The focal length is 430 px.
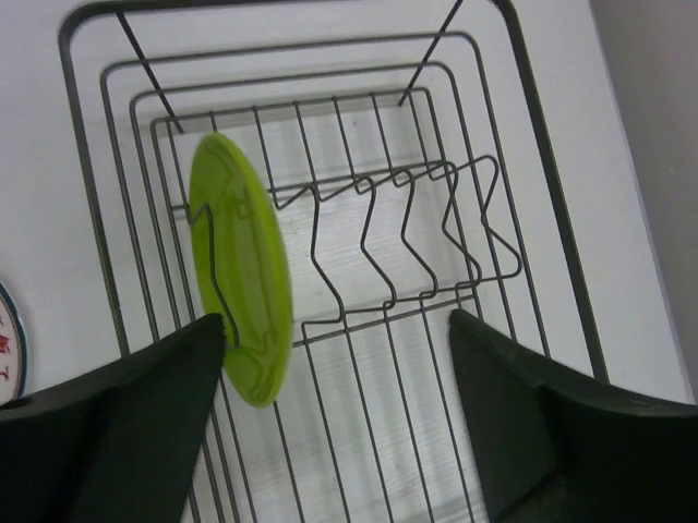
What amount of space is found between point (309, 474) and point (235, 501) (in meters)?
0.055

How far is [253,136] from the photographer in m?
0.326

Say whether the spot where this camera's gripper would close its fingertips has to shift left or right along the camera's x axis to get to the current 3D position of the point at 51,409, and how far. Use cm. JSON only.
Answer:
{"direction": "left", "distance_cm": 4.4}

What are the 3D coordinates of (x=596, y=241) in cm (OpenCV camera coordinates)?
(22.6, -2.1, 39.5)

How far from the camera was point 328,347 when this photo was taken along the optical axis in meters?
0.326

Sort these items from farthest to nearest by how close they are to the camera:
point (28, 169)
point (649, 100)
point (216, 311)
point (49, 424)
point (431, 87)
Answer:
point (649, 100), point (431, 87), point (28, 169), point (216, 311), point (49, 424)

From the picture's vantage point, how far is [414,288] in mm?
347

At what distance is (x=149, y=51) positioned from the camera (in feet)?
1.024

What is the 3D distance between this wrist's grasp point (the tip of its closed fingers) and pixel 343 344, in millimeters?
185

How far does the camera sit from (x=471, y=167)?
335 millimetres

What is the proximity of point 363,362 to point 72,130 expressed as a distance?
266 millimetres

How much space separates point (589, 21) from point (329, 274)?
0.358 meters

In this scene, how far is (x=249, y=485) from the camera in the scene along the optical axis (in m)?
0.305

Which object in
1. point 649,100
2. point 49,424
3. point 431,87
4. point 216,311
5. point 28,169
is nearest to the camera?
point 49,424

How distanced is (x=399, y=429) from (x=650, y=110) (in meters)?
0.398

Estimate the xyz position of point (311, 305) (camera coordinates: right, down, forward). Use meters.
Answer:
(-0.030, 0.031, 0.326)

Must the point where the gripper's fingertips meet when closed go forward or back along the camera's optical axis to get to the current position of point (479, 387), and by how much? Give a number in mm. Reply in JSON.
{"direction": "back", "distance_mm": 35}

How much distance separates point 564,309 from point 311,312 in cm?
22.6

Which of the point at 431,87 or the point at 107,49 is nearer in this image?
the point at 107,49

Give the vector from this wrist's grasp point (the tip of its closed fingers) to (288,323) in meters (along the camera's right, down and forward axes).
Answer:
(-0.023, 0.007, 0.048)

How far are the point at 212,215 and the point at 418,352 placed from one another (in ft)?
0.629

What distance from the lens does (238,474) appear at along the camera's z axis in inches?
11.97

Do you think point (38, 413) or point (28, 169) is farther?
point (28, 169)

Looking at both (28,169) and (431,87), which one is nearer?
(28,169)

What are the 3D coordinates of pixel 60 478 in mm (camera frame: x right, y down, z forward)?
(-46, 34, 67)

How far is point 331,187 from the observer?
13.29 inches

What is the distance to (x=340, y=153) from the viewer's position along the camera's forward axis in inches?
13.45
